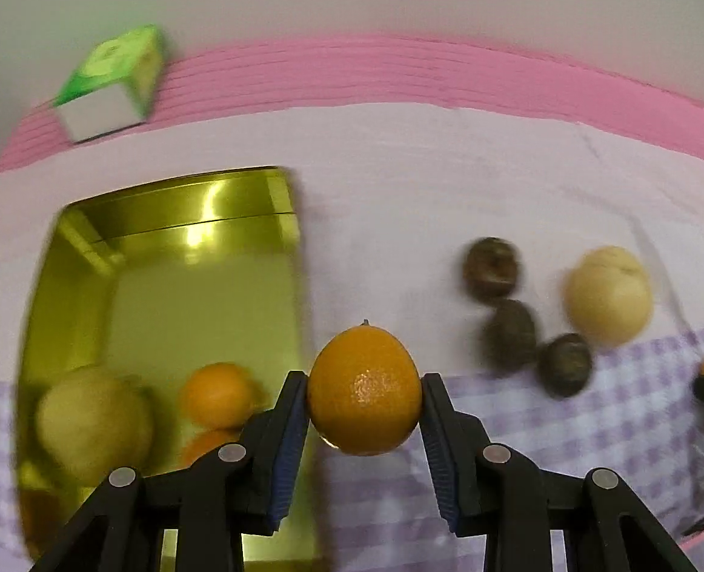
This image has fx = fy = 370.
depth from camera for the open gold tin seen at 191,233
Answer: Around 23.8 centimeters.
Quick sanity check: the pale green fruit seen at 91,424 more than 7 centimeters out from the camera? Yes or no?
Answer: Yes.
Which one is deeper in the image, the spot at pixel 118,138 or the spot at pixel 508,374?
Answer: The spot at pixel 118,138.
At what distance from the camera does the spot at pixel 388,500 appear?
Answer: Around 17.0 centimeters.
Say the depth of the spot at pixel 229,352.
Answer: Around 20.3 centimeters.
